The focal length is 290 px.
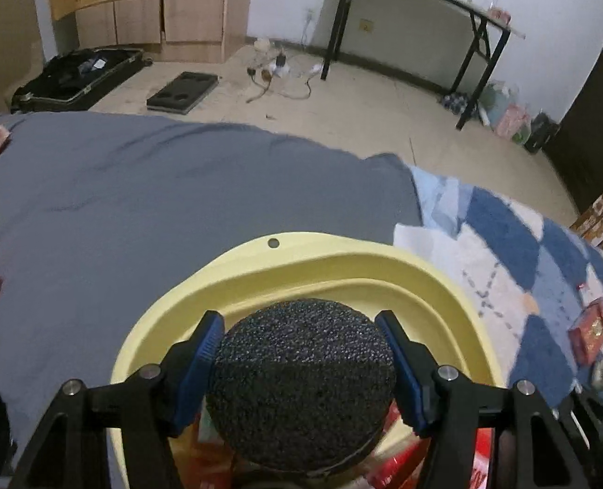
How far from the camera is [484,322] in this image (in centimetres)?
21.0

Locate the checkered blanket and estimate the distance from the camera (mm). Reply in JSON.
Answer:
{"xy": [533, 262], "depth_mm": 250}

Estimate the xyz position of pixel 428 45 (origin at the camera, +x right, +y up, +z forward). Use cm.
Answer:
(76.4, 118.8, 129.3)

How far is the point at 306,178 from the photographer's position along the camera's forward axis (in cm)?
25.6

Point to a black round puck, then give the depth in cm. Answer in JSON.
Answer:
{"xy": [302, 383], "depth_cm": 7.9}

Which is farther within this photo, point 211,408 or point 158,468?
point 211,408

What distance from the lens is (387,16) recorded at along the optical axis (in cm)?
120.4

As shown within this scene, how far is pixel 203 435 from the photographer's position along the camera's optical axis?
0.341 ft

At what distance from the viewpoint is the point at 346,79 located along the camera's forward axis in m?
1.334

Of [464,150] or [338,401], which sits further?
[464,150]

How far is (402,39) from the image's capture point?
4.288 ft

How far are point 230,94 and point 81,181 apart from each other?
104.4cm

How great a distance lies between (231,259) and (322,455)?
128mm

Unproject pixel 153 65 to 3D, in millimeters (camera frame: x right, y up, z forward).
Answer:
(-794, 969, 1177)

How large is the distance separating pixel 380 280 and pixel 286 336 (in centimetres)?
11.2

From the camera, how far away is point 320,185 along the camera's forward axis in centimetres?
25.5

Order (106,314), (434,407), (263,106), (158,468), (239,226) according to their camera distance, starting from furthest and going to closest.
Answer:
(263,106), (239,226), (106,314), (434,407), (158,468)

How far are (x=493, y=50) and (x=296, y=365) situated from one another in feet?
6.661

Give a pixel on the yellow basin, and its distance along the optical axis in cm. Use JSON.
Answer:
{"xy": [454, 304], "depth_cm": 17.9}

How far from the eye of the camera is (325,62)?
121.8 cm
